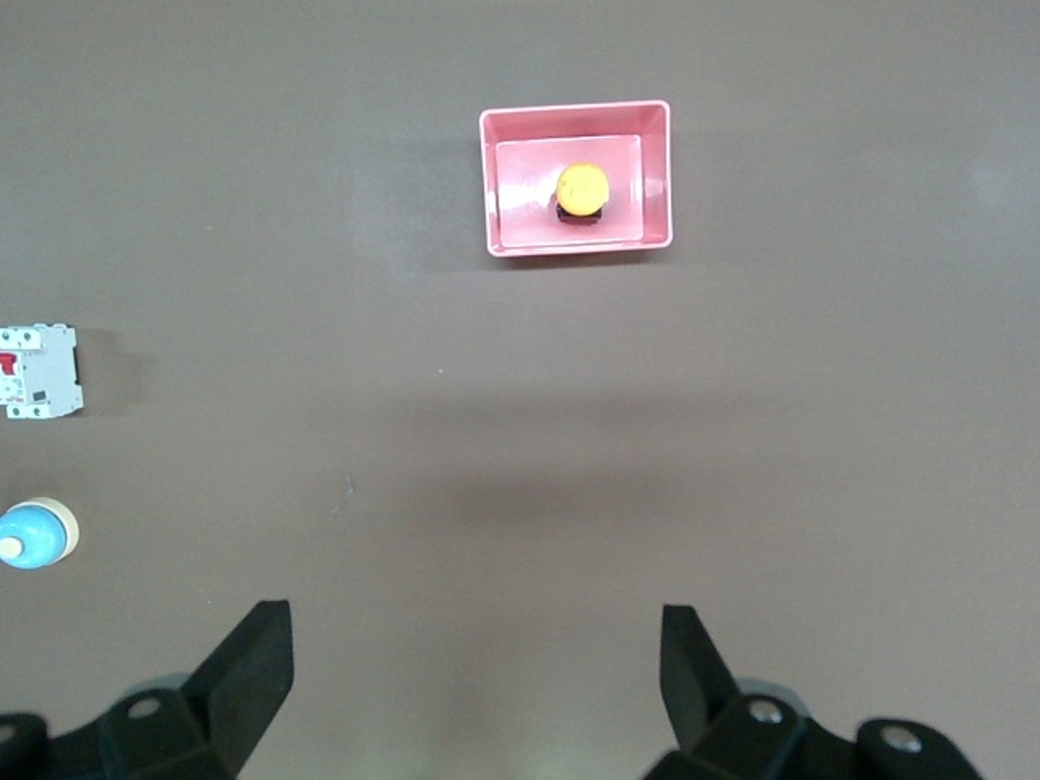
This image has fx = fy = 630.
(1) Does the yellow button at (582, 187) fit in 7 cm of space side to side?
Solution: yes
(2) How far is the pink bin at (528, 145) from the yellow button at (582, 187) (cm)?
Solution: 10.1
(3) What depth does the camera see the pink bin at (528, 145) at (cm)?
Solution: 53.8
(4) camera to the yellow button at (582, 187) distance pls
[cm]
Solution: 46.7
